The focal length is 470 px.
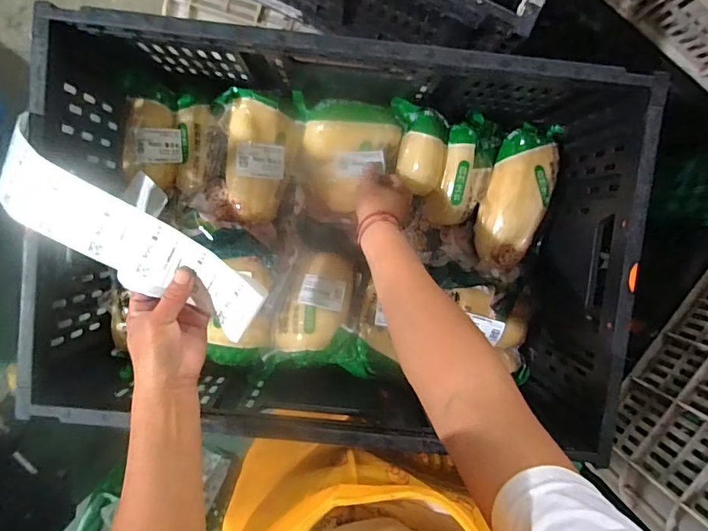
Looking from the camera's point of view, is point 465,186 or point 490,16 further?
point 465,186

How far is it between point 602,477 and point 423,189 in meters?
0.47

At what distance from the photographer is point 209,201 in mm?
576

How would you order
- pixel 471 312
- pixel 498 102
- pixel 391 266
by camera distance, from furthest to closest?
pixel 471 312
pixel 498 102
pixel 391 266

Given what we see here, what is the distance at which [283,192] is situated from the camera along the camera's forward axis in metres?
0.61

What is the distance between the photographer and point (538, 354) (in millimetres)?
635

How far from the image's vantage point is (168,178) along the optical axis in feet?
1.93

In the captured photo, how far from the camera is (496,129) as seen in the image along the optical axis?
0.60 metres

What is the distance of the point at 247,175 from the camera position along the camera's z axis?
566 millimetres

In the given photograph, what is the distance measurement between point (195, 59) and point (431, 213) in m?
0.33

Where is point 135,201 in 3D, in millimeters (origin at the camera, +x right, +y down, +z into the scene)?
(-255, -75, 548)

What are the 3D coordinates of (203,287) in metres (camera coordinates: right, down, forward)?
(-0.135, 0.019, 0.423)

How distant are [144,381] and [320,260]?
0.28m

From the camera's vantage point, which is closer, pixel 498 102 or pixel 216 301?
pixel 216 301

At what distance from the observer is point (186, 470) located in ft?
1.27

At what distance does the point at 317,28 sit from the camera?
615 millimetres

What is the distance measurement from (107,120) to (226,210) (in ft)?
0.57

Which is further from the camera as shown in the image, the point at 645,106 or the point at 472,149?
the point at 472,149

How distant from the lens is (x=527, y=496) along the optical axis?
26.9 cm

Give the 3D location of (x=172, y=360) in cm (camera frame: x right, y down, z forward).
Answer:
(-15.2, 7.9, 39.3)

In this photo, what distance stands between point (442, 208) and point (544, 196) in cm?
12.5

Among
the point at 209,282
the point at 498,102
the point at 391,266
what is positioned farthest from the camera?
the point at 498,102

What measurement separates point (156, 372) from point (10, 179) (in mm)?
206
